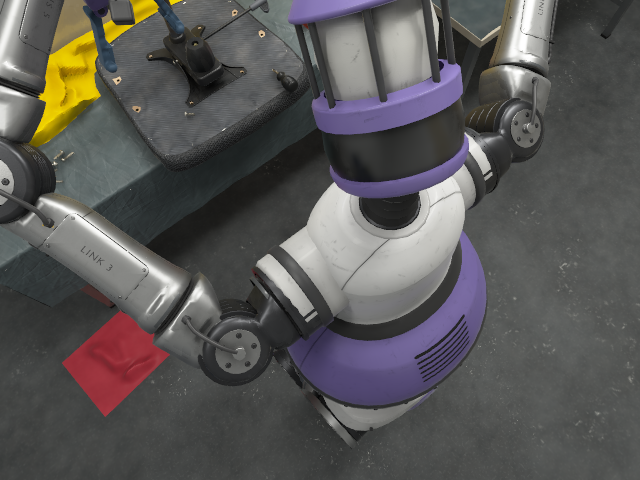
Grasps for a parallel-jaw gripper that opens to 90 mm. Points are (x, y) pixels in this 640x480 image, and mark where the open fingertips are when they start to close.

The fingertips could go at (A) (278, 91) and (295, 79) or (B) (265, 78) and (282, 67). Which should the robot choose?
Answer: A

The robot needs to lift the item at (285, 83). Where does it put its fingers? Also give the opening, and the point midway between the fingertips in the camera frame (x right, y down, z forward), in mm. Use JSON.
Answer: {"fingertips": [[276, 87], [300, 83]], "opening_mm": 60, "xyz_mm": [-77, -382, 1135]}

